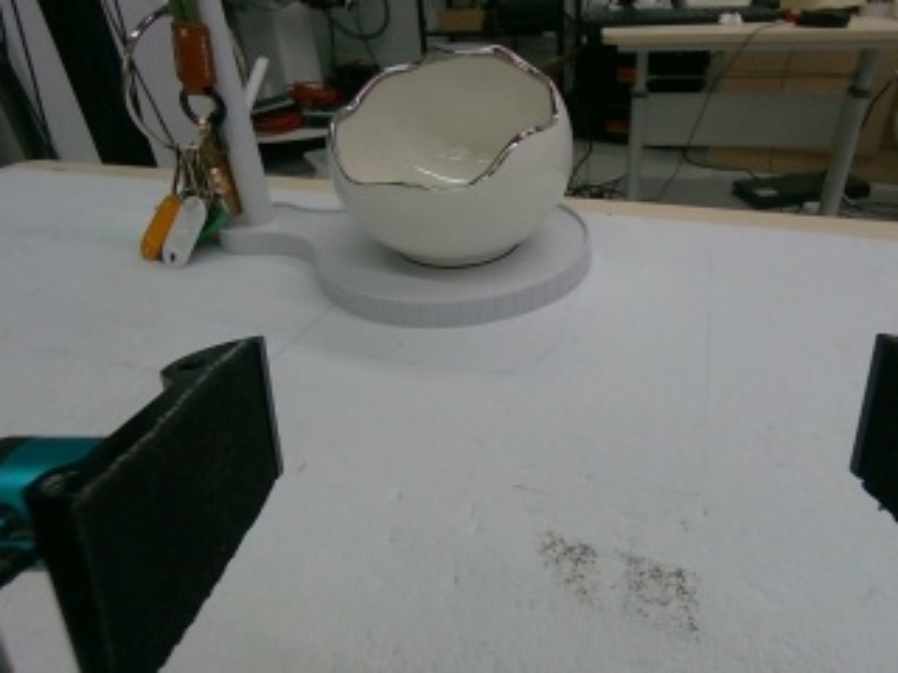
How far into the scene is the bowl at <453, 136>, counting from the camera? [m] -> 0.383 m
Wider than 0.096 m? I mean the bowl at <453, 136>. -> Yes
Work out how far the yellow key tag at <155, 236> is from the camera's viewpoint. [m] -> 0.398 m
